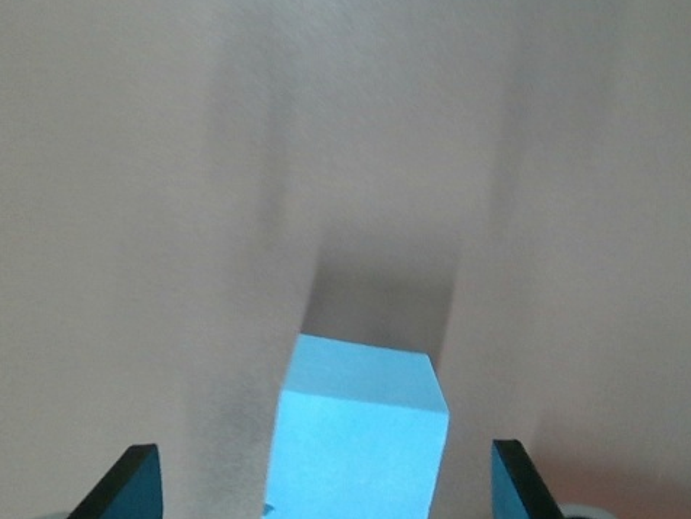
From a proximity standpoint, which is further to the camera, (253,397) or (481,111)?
(253,397)

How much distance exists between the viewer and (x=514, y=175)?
23.5cm

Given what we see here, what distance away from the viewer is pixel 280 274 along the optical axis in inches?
9.67

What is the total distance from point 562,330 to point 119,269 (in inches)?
7.74

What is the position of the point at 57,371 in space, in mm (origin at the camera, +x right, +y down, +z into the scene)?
(-129, 50, 256)

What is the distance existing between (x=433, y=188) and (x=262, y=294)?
8.7 centimetres

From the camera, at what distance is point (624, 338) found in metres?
0.248

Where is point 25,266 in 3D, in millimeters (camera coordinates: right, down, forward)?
(-139, 3, 247)

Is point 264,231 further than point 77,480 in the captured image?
No

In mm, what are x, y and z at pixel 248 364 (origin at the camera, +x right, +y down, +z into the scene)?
(-43, 47, 254)

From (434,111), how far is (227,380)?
0.488 feet

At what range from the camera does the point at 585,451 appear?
0.259 metres

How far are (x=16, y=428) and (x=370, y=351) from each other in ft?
0.546

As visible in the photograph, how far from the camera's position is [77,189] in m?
0.240

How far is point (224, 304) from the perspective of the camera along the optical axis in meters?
0.249

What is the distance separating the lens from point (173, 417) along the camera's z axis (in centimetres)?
25.9

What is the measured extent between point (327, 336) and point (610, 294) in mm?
127

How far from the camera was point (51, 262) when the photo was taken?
0.246 meters

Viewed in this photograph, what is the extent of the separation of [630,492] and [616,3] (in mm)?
220

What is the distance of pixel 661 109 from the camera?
22.9cm

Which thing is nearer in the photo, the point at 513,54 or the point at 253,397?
the point at 513,54
